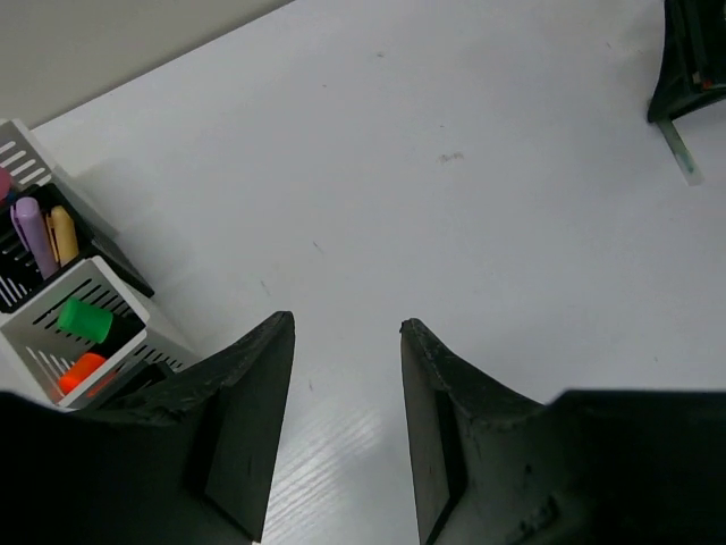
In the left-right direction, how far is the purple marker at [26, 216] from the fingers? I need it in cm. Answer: 24.8 centimetres to the left
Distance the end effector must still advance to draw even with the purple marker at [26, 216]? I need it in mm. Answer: approximately 161 millimetres
